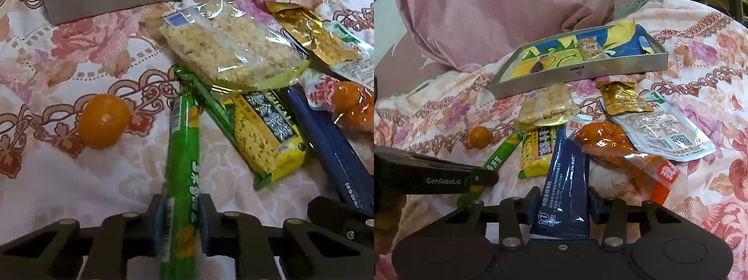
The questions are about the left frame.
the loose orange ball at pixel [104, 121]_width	0.03 metres
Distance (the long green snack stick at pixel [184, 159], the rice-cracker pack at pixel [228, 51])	0.09 metres
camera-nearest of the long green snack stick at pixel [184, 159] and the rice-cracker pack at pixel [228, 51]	the long green snack stick
